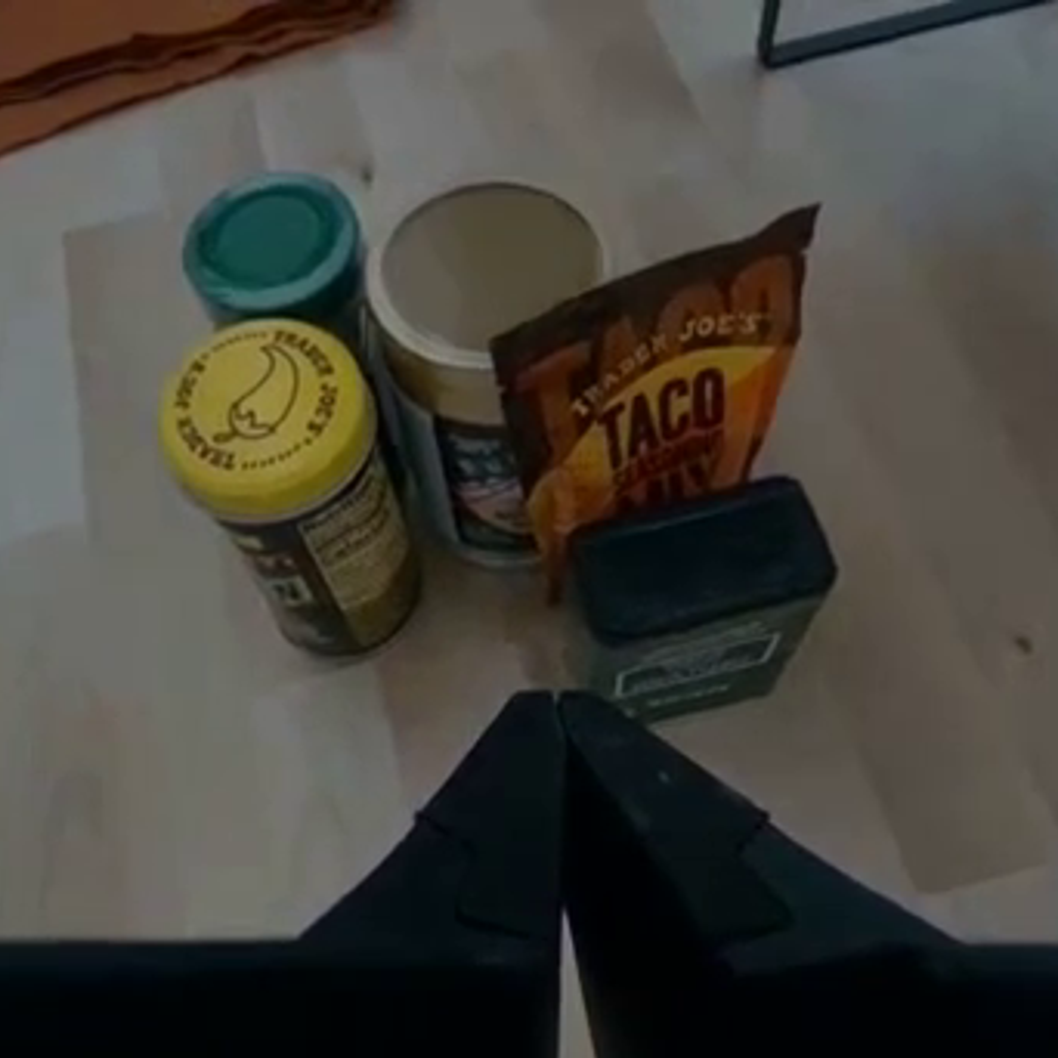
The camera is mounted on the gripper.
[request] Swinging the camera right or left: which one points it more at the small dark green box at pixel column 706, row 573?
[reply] right
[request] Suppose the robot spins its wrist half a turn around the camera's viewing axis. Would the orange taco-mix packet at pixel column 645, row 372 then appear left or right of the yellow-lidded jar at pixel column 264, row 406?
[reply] left
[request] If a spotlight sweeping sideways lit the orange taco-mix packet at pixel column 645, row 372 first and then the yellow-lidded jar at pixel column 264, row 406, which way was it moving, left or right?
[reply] left
